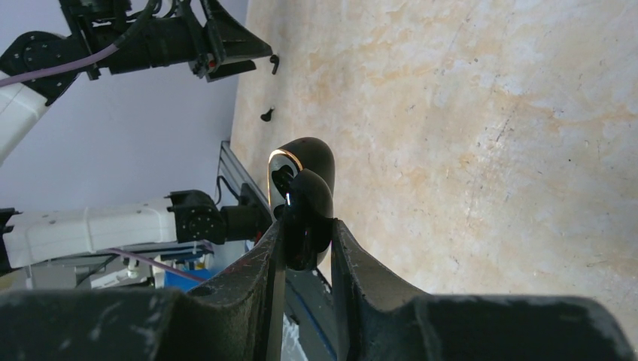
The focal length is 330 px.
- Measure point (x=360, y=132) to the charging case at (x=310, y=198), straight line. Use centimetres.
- The Euclidean distance from point (x=360, y=132) to the charging case at (x=310, y=198) measures 22.9 cm.
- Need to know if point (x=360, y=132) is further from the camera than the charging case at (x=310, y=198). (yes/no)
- Yes
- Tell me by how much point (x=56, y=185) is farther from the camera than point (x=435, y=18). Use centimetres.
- The difference in camera distance, point (x=56, y=185) minus point (x=435, y=18), is 42.6 cm.
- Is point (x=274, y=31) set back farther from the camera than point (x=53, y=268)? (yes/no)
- No
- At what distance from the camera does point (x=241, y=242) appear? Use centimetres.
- From the lens, point (x=241, y=242) is about 68.8 cm away.
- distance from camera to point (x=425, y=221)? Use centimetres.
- Looking through the camera, point (x=425, y=221) is about 27.3 cm away.
